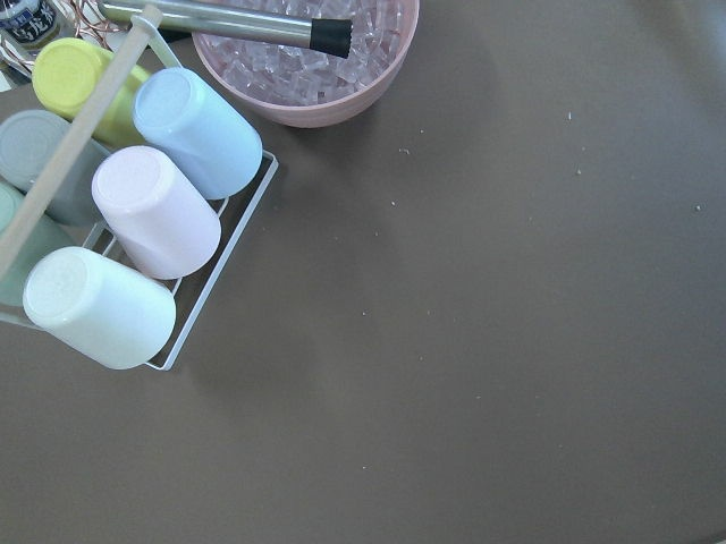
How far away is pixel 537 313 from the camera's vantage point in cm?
48.2

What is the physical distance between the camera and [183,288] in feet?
1.631

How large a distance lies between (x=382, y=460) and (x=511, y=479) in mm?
110

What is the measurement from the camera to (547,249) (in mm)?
495

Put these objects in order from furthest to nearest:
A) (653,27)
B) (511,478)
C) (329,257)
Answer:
(653,27)
(329,257)
(511,478)

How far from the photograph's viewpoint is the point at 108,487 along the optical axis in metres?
0.465

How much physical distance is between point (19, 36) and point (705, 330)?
74.9 centimetres

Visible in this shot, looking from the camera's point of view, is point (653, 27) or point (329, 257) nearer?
point (329, 257)

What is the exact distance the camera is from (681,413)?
0.456 meters

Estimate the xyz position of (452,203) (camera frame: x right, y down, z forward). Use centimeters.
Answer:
(8.5, -6.9, 51.0)

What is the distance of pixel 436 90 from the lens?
537 millimetres

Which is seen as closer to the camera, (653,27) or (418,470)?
(418,470)

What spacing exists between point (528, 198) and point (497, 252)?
62 mm

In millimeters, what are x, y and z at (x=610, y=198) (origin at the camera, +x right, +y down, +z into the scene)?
(235, -73, 502)

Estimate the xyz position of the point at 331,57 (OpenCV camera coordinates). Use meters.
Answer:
(-0.031, -0.210, 0.508)

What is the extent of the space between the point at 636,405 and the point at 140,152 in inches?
17.72

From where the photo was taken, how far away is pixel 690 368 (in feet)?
1.522

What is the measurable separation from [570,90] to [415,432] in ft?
1.209

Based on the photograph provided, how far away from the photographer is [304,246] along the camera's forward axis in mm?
507

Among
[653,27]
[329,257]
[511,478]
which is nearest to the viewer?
[511,478]

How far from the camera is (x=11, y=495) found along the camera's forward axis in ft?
1.534

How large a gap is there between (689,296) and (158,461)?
19.69 inches
